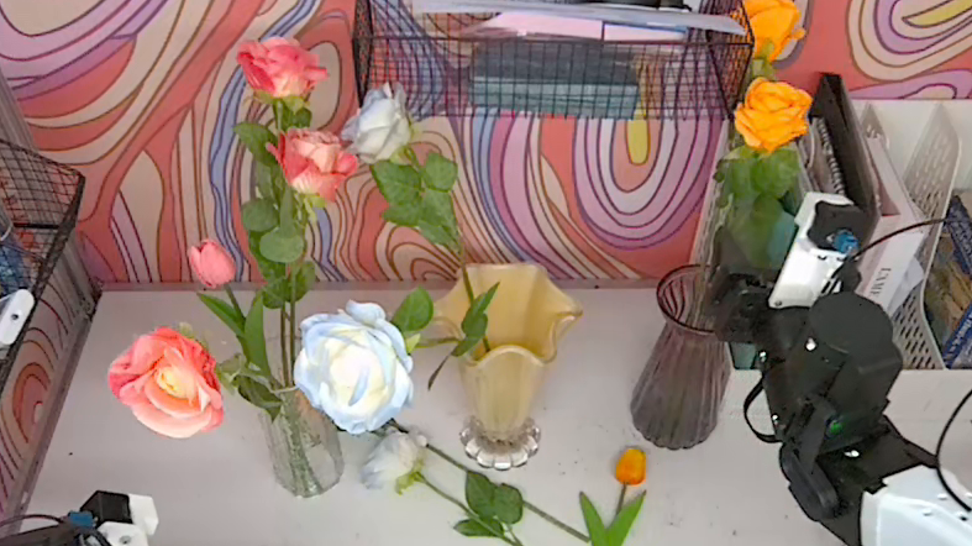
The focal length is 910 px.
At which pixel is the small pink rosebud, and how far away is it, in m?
(215, 266), 0.821 m
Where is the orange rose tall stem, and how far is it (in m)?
(772, 40), 0.870 m
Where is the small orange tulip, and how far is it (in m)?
(631, 465), 1.025 m
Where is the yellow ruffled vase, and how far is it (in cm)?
(503, 389), 94.4 cm
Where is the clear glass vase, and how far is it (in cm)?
(306, 451), 97.8 cm
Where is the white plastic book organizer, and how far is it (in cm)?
(944, 184), 102.9 cm
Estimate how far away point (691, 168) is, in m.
1.132
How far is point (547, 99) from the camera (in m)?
0.845
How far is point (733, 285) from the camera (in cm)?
72.6
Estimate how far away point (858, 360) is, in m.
0.601
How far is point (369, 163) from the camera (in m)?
0.820
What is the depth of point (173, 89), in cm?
104.4
